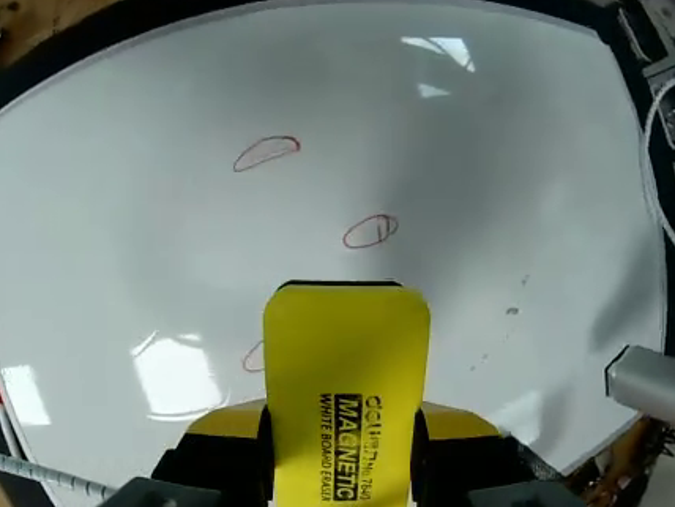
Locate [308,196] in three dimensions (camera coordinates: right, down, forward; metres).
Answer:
(-0.022, -0.043, 0.252)

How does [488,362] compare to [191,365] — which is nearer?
[191,365]

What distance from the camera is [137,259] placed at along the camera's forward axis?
9.26 inches

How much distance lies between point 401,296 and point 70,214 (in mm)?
297

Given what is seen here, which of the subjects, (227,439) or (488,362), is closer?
(227,439)

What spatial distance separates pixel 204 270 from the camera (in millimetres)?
242

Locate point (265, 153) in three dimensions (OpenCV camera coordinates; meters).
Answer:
(-0.056, -0.078, 0.248)

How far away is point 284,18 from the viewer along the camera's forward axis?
0.820 feet

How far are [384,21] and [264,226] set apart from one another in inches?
8.86

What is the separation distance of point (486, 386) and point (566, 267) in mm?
145

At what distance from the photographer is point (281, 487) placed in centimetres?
8.4

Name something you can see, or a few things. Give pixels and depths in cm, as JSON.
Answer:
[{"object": "yellow whiteboard eraser", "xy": [346, 405], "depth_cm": 8.5}]

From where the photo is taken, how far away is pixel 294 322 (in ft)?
0.283

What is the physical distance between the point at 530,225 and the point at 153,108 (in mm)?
357

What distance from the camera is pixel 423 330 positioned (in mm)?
86

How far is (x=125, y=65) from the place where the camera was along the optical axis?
23.3cm

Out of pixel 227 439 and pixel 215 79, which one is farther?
pixel 215 79

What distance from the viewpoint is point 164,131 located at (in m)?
0.239
